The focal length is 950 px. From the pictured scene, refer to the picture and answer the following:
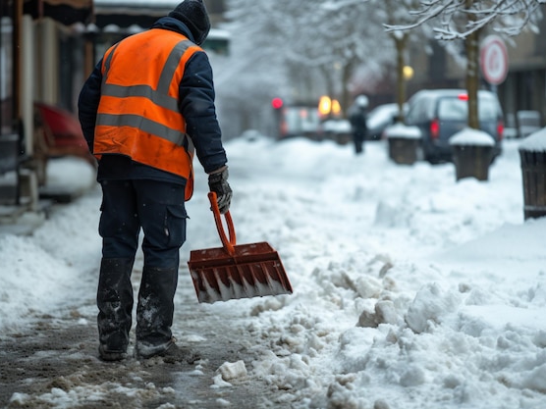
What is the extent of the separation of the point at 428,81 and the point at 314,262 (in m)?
41.5

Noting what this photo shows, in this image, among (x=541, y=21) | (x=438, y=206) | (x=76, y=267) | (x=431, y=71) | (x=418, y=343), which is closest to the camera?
(x=418, y=343)

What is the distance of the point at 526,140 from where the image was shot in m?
8.34

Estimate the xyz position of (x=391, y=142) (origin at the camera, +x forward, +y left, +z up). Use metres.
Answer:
(21.99, -2.75, 1.44)

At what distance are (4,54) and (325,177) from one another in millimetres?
9800

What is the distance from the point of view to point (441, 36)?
7.53 metres

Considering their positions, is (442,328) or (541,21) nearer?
(442,328)

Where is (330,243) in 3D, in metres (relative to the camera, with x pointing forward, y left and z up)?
(9.15, -0.55, -0.38)

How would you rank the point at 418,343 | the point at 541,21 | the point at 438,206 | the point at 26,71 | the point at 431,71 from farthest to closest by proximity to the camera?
the point at 431,71 → the point at 541,21 → the point at 26,71 → the point at 438,206 → the point at 418,343

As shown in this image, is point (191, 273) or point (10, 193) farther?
point (10, 193)

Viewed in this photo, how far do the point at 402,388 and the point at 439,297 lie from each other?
0.90 metres

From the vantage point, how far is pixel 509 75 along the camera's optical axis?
40.9 meters

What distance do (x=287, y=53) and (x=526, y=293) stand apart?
35.6 meters

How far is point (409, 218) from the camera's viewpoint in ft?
35.2

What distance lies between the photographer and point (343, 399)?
3.90 metres

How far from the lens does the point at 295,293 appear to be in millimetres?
6398

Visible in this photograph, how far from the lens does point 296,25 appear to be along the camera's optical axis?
3653 cm

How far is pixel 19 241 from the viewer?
800 centimetres

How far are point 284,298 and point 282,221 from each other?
4.70 meters

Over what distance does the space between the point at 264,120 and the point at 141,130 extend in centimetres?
6878

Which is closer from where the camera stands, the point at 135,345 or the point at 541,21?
the point at 135,345

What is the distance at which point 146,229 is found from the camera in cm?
486

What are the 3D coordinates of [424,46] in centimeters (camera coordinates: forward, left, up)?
(2720, -435, 454)
